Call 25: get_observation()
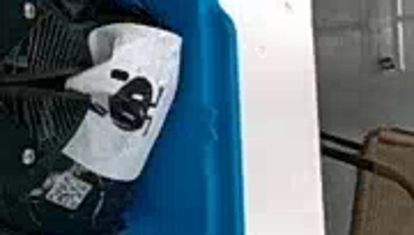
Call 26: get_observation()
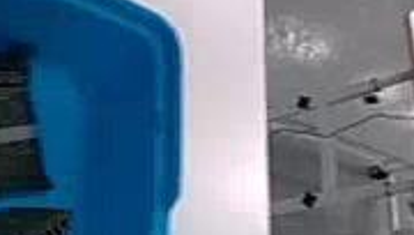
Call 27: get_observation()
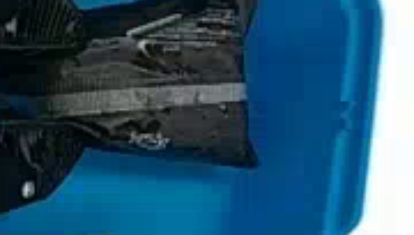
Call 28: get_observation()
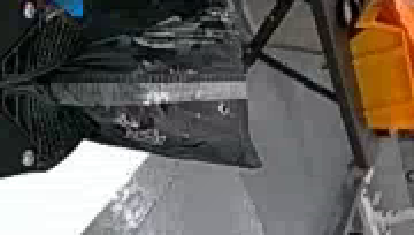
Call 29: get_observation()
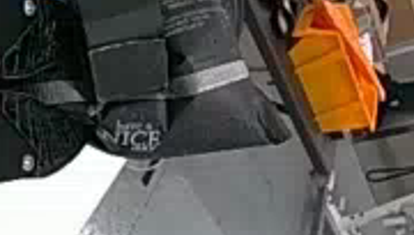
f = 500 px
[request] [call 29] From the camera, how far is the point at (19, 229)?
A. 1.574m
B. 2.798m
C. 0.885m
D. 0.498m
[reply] D. 0.498m
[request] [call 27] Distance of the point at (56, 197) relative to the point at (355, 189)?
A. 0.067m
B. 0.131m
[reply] B. 0.131m
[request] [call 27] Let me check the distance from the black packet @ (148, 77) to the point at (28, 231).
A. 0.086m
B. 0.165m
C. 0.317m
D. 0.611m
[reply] A. 0.086m
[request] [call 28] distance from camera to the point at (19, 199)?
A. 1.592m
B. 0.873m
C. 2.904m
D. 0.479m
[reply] D. 0.479m
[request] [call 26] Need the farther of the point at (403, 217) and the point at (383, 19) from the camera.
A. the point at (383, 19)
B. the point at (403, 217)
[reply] A. the point at (383, 19)
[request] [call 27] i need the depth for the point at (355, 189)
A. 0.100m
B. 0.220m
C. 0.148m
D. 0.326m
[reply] B. 0.220m
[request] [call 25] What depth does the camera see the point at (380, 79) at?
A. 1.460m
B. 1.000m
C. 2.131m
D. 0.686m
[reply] C. 2.131m
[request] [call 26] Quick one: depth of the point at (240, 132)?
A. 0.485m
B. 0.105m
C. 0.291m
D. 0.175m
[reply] A. 0.485m
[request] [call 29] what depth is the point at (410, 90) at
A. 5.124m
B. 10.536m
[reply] A. 5.124m
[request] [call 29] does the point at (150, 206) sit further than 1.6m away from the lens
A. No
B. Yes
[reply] B. Yes
